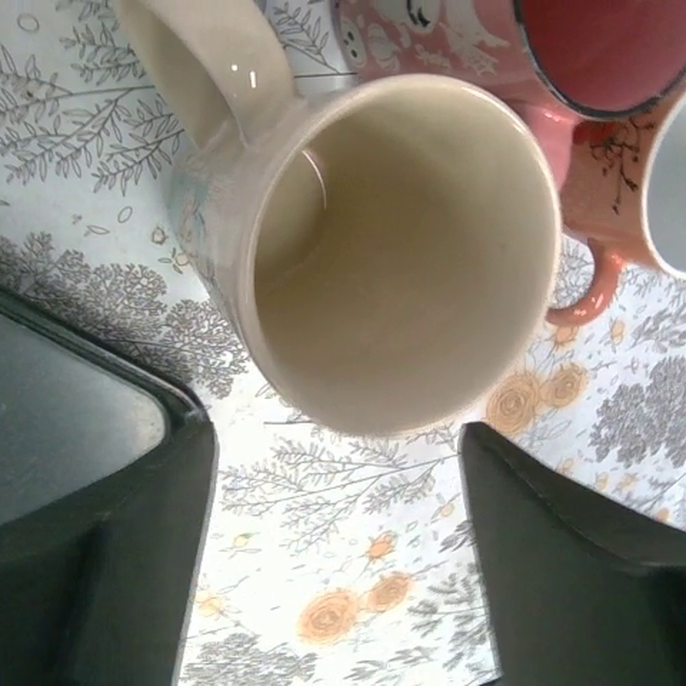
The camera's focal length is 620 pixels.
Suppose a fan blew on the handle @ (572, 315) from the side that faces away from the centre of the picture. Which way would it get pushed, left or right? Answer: Left
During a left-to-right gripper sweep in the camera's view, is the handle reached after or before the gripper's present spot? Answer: After
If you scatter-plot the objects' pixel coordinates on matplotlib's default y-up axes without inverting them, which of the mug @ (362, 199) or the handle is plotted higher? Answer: The handle
